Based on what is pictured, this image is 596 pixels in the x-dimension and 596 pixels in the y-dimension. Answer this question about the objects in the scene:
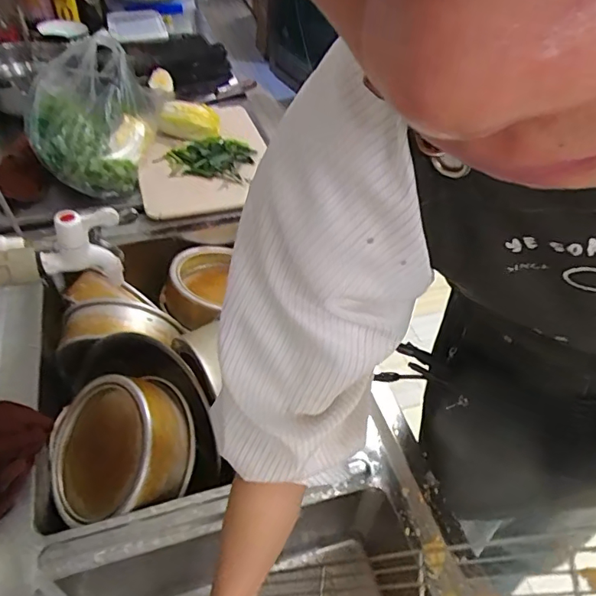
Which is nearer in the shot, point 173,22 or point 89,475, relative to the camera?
point 89,475

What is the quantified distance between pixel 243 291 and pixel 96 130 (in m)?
0.667

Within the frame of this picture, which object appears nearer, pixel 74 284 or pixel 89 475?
pixel 89 475

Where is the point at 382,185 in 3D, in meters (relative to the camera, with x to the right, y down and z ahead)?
(0.044, -0.059, 0.259)

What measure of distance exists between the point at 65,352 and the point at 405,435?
0.527 m

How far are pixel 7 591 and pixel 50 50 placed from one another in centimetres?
110.4

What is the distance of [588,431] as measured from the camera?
49.7cm

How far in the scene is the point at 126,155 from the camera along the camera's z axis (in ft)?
3.030

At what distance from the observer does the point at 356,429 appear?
42.4 cm

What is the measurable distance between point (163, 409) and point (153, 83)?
0.883 meters

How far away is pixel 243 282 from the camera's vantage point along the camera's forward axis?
366 mm

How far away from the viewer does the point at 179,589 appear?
653 millimetres

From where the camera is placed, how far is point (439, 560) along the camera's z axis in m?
0.547

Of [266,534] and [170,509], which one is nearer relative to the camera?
[266,534]

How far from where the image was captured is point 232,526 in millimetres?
472

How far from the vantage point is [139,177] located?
0.935 metres

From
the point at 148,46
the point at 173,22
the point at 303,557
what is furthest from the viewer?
the point at 173,22

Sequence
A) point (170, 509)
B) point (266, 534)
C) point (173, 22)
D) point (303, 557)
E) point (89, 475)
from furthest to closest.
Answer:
point (173, 22), point (303, 557), point (89, 475), point (170, 509), point (266, 534)

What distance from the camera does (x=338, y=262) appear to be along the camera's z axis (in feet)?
0.934

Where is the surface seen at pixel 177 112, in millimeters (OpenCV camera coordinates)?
(-250, -387, 1029)

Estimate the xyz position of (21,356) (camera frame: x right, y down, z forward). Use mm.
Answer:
(-438, 92, 770)

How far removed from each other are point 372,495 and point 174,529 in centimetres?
25.1

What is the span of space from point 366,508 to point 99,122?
77.8 cm
